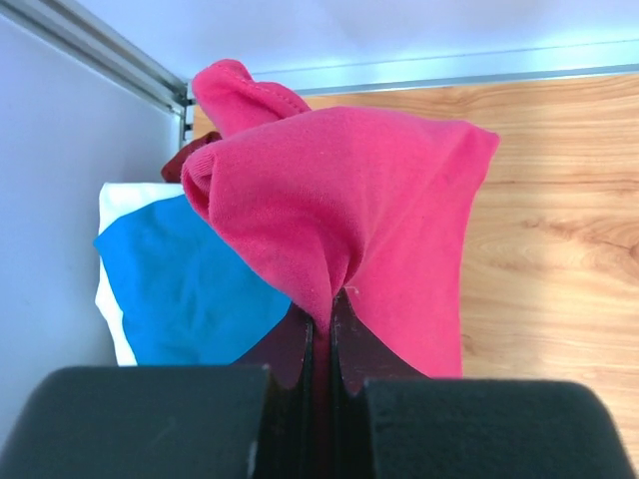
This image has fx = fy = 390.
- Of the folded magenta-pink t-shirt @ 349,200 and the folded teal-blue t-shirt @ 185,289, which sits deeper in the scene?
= folded teal-blue t-shirt
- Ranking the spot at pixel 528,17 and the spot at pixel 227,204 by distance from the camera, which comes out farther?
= spot at pixel 528,17
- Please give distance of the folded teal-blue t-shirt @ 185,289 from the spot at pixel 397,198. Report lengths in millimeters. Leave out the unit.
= 193
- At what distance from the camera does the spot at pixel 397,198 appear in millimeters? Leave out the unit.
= 164
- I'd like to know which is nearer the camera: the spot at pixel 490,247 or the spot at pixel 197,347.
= spot at pixel 197,347
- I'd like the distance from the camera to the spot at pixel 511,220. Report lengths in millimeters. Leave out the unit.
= 349
